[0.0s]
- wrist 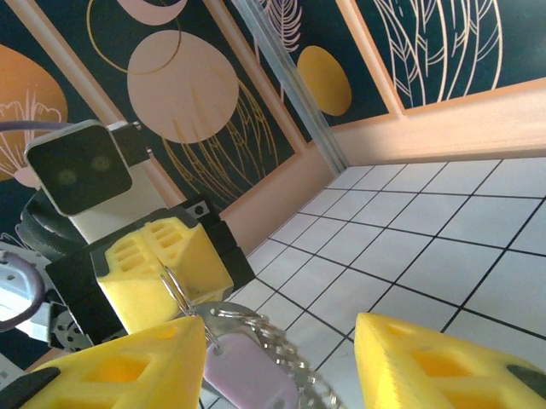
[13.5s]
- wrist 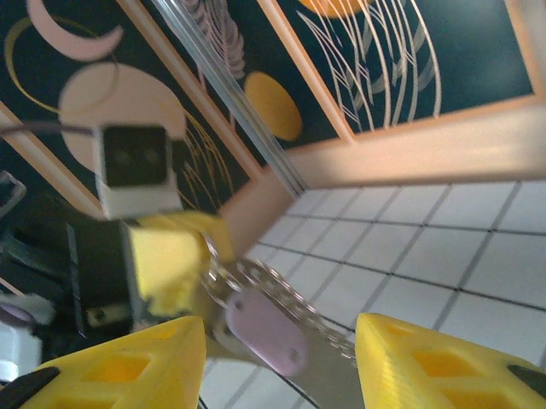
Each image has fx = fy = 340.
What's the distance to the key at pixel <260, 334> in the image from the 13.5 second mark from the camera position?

150 millimeters

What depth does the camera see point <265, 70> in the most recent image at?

719 millimeters

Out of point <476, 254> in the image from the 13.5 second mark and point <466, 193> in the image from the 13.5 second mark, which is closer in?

point <476, 254> in the image from the 13.5 second mark

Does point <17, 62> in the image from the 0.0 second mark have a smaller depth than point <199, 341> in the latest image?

no

